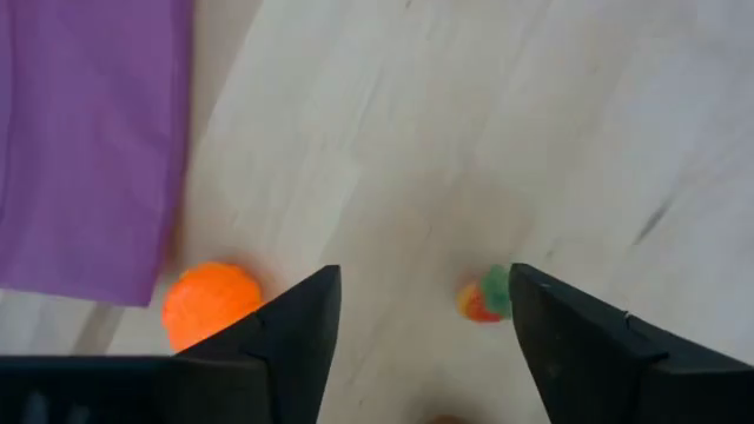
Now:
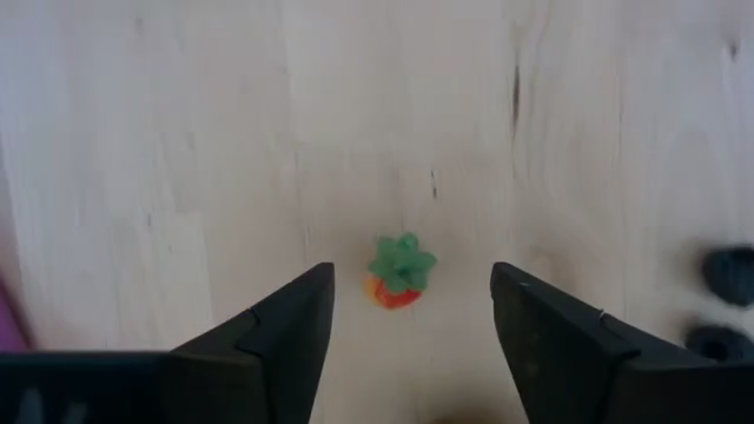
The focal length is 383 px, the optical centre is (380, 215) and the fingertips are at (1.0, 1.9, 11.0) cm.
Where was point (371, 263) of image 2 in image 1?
[479, 283]
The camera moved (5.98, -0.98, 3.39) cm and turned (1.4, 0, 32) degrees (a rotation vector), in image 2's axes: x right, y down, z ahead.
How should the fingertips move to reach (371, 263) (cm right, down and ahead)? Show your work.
Match in image 1: (479, 283)
Lens distortion: small
With the camera's turn undone = (479, 283) rotated by (-1.4, 0, -32) degrees = (503, 229)
Disparity in x = 503 − 371 = 132 px
Pixels from centre = 503 − 380 = 123 px
Depth = (focal length × move right − pixels from centre × move ahead) / disparity = (383 × 5.98 − 123 × 3.39) / 132 = (2290.34 − 416.97) / 132 = 1873.37 / 132 = 14.2 cm
Right of the camera = (x − centre x) × depth / focal length = (371 − 380) × 14.2 / 383 = -0.3 cm
Down from the camera = (y − centre y) × depth / focal length = (263 − 215) × 14.2 / 383 = 1.8 cm
From the fingertips = (right, down, depth) − fingertips = (-0.3, 1.8, 14.2) − (1.0, 1.9, 11.0) = (-1.3, -0.1, 3.2) cm
Is that point where the fingertips would close? no
